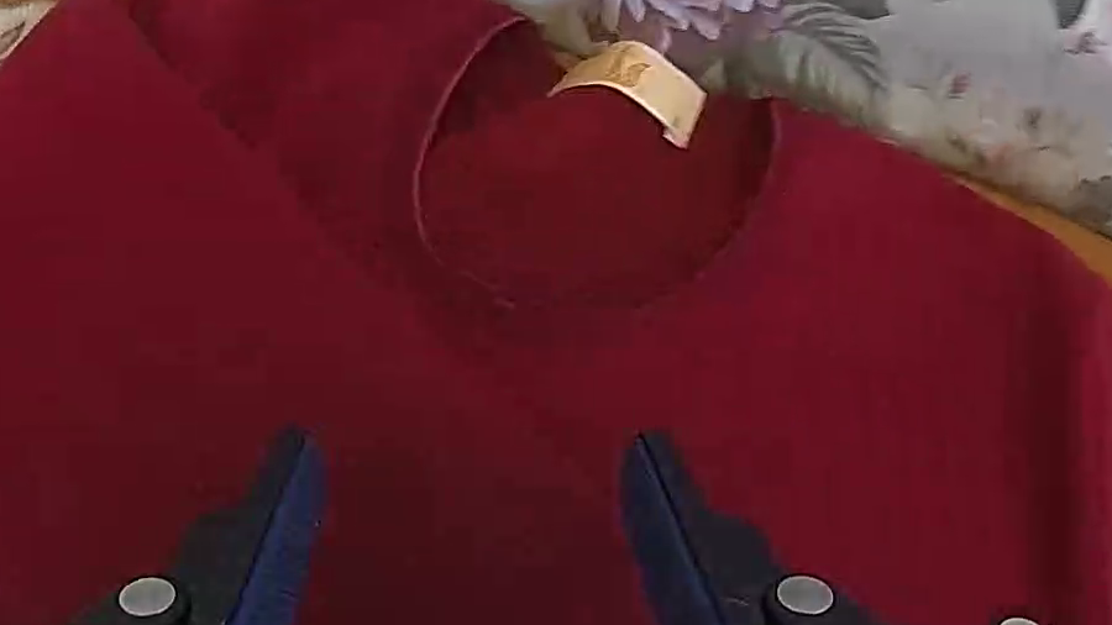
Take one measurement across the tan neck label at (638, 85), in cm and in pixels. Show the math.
Actual size ≈ 3.7 cm
Opposite edges: (581, 62), (702, 112)
Apparent size = √((702 − 581)² + (112 − 62)²) = 131 px
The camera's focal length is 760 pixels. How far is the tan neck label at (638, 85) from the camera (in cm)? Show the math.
Distance = focal length × actual size / apparent size = 760 × 3.7 / 131 = 21.5 cm
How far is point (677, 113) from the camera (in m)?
0.20
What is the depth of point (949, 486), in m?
0.13
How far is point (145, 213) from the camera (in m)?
0.16
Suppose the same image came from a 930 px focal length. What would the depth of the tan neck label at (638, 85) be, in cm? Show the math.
Distance = focal length × actual size / apparent size = 930 × 3.7 / 131 = 26.3 cm
